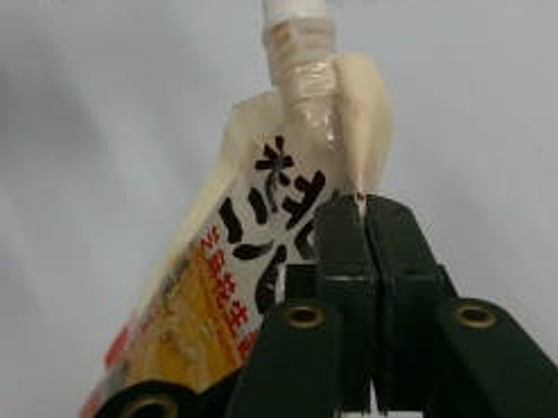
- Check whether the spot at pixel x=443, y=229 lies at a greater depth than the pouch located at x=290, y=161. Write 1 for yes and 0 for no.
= 1
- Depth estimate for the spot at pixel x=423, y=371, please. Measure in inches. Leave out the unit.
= 3.0
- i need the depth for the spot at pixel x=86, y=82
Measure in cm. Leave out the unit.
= 27.5
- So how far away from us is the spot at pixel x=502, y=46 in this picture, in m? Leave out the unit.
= 0.303
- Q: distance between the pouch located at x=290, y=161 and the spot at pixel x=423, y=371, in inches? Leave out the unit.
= 2.7
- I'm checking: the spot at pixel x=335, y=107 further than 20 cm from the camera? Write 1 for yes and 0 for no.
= 0
